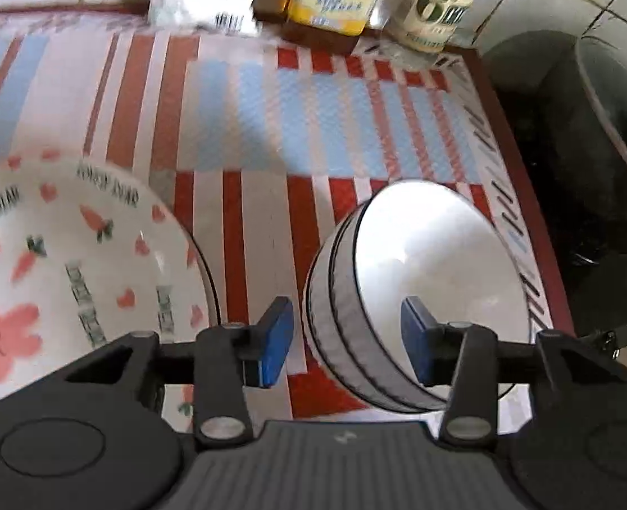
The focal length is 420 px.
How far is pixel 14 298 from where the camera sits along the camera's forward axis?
0.683ft

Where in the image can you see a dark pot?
(619, 132)

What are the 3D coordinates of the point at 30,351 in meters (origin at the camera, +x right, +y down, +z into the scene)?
(-0.169, 0.062, 0.204)

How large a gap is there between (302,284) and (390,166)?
0.130m

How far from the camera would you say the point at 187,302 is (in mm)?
222

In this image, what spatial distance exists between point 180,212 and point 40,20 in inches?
10.32

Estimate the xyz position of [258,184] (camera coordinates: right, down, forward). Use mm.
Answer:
(-41, -51, 301)

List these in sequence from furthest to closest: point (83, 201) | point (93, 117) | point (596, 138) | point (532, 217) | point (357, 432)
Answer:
point (532, 217), point (596, 138), point (93, 117), point (83, 201), point (357, 432)

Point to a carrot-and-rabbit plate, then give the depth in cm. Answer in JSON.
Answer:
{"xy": [41, 278], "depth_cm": 21.6}

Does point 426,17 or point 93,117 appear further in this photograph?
point 426,17

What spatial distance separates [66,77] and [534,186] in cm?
46.9

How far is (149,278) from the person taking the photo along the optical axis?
0.231 m

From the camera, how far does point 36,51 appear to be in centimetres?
28.5

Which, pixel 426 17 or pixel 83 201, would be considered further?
pixel 426 17

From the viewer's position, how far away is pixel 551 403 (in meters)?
0.067

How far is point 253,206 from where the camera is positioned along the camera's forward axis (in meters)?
0.294

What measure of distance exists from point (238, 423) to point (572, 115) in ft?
1.317

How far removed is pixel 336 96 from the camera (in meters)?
0.350

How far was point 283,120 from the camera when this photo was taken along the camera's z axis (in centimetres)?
32.7
